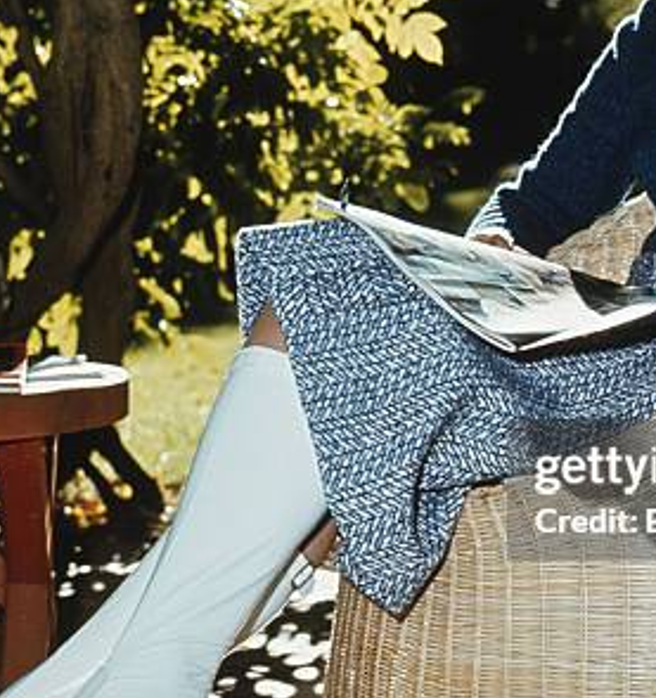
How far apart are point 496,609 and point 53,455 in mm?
658

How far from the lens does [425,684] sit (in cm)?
201

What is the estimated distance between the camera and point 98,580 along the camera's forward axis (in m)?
3.60

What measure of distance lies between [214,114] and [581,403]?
236 cm

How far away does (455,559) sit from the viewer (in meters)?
1.97

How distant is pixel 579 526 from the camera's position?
1.89 m

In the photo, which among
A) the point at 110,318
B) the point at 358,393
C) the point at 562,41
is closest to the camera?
the point at 358,393

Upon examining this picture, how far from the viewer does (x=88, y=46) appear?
3.34 m

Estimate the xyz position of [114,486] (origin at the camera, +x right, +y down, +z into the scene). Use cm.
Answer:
(-49, 31, 450)

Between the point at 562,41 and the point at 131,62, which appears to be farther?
the point at 562,41

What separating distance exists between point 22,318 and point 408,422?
188 cm

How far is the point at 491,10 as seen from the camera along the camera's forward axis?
11.0 meters

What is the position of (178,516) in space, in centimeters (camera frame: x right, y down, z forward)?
(-14, 16, 185)

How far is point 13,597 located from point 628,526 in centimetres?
78

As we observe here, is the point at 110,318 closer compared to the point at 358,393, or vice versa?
the point at 358,393

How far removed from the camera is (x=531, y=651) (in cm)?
193

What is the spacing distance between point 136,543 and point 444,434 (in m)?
2.25

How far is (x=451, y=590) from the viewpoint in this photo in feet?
6.49

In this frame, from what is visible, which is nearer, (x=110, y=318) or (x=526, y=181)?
(x=526, y=181)

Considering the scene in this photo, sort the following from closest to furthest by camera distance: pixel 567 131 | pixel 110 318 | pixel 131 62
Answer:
pixel 567 131 → pixel 131 62 → pixel 110 318

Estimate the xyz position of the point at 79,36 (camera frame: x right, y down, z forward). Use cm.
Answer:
(-43, -54, 334)

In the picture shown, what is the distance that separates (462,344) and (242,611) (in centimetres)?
33

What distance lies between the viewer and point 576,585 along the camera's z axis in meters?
1.91
